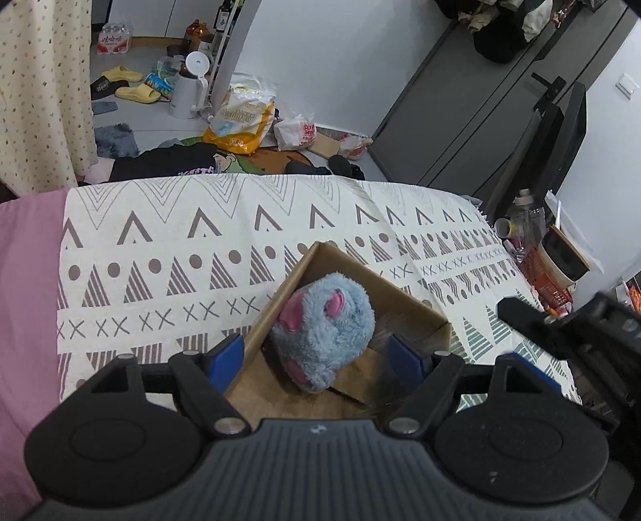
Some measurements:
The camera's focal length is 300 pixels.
**Question:** Pick the farther one: the cardboard box at (405, 297) or the point at (262, 122).
**Answer:** Ranking the cardboard box at (405, 297) and the point at (262, 122) by depth, the farther comes out as the point at (262, 122).

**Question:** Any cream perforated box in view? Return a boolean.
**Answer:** False

**Question:** Estimate how far from the lens the point at (297, 239) is. Answer in m.
**Answer:** The distance from the camera to the point at (297, 239) comes out to 0.361 m.

